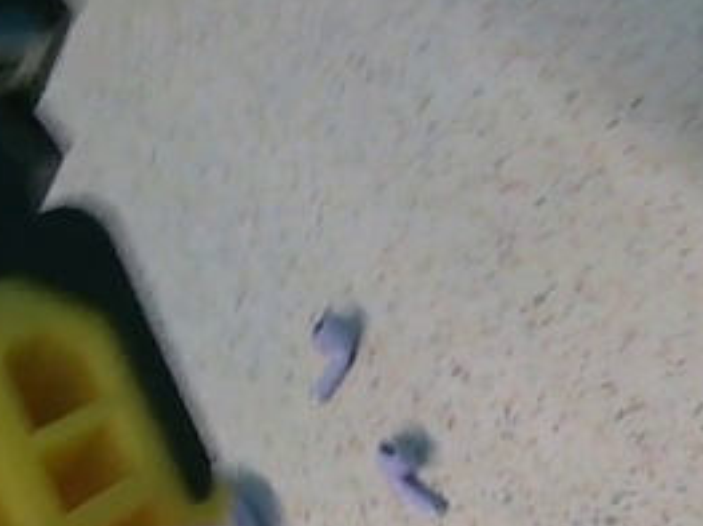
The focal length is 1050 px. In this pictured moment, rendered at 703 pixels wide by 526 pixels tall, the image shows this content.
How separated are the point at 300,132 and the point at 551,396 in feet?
0.549

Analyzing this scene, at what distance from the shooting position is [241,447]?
404 millimetres

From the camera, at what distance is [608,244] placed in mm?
370

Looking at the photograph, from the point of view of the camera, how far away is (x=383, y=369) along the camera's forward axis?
0.390 meters

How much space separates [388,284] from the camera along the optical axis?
40.5 centimetres

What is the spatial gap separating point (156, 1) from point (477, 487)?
0.972 ft

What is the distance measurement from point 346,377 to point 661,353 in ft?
0.391

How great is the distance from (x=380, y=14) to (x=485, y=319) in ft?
0.508

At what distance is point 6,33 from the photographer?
0.462 feet

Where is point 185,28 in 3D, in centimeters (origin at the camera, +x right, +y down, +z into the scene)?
(-7.3, -10.6, 51.4)

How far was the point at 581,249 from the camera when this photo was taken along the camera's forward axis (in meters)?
0.374

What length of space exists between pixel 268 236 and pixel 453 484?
0.137m

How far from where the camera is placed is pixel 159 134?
49.3 cm

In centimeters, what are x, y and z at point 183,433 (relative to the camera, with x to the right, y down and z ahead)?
(-2.1, 2.1, 13.4)

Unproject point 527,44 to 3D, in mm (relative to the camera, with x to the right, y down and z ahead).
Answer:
(71, -87, 423)

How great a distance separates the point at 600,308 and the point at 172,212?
198 mm

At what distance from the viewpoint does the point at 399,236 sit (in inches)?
16.21

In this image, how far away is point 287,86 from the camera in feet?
1.546
